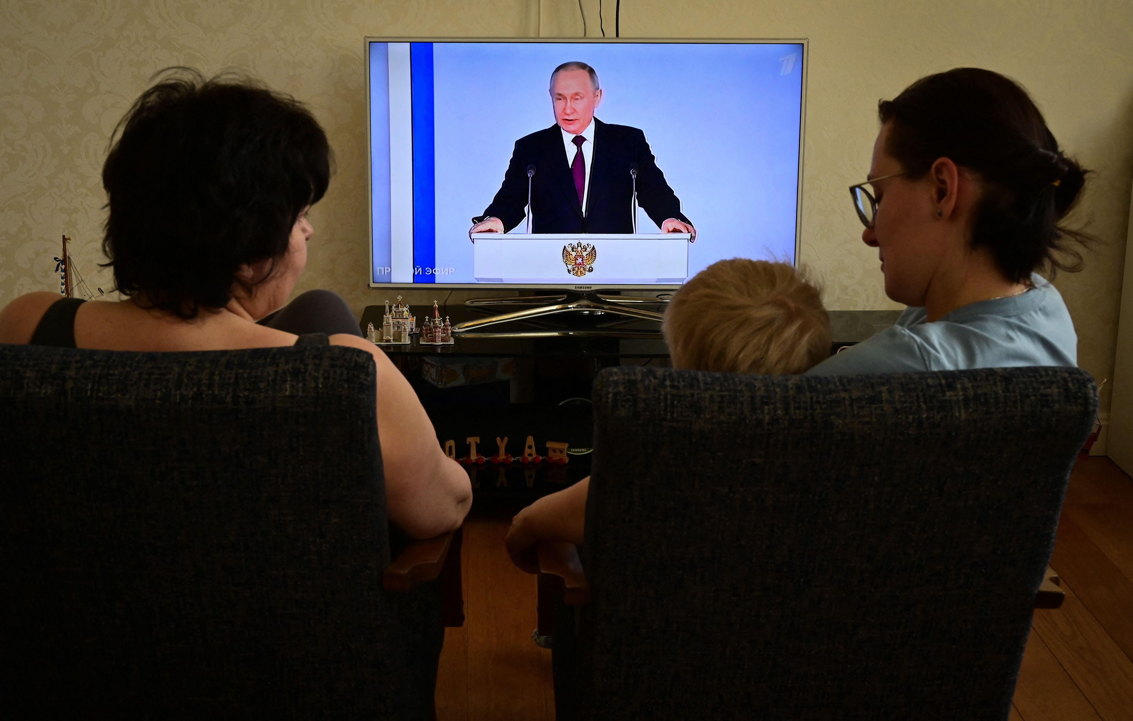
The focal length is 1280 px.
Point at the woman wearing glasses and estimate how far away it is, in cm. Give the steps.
Location: (968, 229)
Endpoints: (963, 367), (972, 68)
Apparent size = sqrt((972 - 963)**2 + (367 - 68)**2) = 299 px
Physical size ~ 35.7 cm
Depth = focal length * physical size / apparent size = 1280 * 35.7 / 299 = 152.8 cm
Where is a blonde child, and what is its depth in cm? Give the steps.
Location: (707, 340)
Endpoints: (508, 551), (800, 272)
Apparent size = sqrt((800 - 508)**2 + (551 - 272)**2) = 404 px
Physical size ~ 47.8 cm
Depth = focal length * physical size / apparent size = 1280 * 47.8 / 404 = 151.4 cm
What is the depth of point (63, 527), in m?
1.37
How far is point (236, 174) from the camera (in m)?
1.43
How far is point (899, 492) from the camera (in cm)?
133.6
